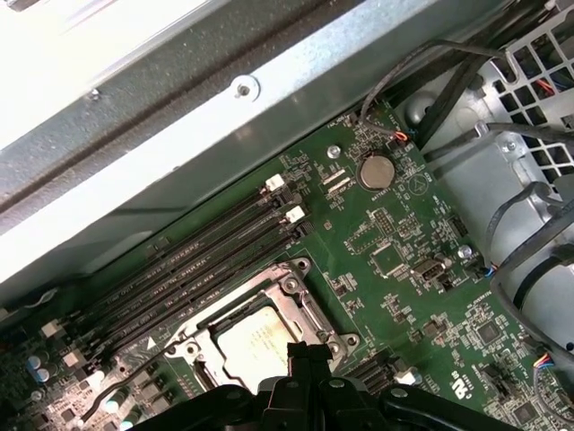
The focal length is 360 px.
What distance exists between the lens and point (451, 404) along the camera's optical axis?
0.102m

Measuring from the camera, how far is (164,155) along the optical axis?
0.062 m

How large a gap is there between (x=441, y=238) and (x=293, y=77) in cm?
18.3

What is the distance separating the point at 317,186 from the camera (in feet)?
0.695

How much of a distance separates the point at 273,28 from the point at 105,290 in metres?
0.198

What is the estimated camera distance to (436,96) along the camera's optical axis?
22.6 centimetres

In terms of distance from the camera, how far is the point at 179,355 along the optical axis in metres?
0.212

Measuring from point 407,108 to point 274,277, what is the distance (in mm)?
137

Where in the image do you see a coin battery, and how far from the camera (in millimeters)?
(375, 171), 208 millimeters

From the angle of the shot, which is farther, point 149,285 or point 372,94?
point 149,285

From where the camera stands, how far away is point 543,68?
0.180 m

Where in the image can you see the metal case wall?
(269, 100)

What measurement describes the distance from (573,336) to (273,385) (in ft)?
0.762

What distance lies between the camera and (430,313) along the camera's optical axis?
0.714 feet

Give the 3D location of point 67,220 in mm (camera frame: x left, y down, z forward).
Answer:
(39, 0, 62)

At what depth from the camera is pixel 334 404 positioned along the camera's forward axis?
0.334 ft

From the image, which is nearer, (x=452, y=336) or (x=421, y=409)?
(x=421, y=409)

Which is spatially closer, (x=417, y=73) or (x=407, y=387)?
(x=407, y=387)

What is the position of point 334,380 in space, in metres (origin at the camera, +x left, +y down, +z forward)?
(-0.015, 0.053, 0.116)
